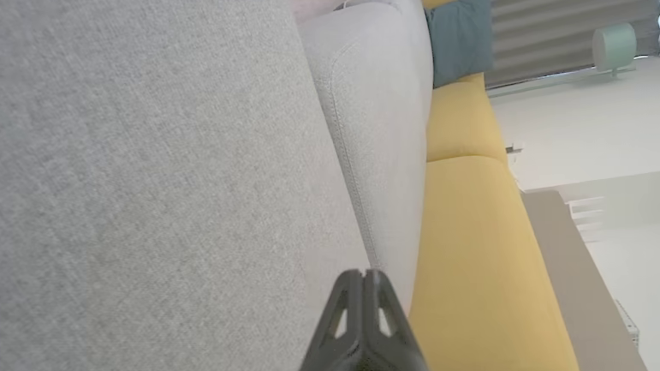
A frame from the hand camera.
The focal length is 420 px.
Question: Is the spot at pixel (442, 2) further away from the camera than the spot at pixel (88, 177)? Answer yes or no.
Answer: yes

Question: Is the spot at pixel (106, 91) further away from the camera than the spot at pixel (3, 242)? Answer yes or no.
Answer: yes

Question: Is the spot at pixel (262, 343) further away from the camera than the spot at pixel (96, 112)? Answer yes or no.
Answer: yes

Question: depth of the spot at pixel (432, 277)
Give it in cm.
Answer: 101.8

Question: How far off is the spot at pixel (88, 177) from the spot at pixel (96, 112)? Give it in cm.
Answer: 2.5

